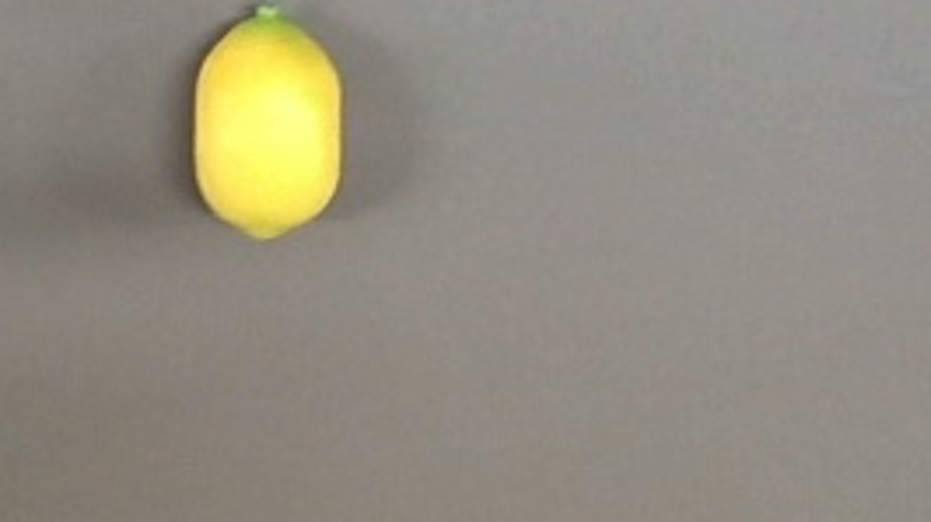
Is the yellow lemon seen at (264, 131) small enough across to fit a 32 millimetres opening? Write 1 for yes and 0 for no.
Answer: 0
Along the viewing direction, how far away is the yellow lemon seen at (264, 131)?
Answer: 517 millimetres.
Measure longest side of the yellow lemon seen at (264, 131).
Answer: 91 millimetres.
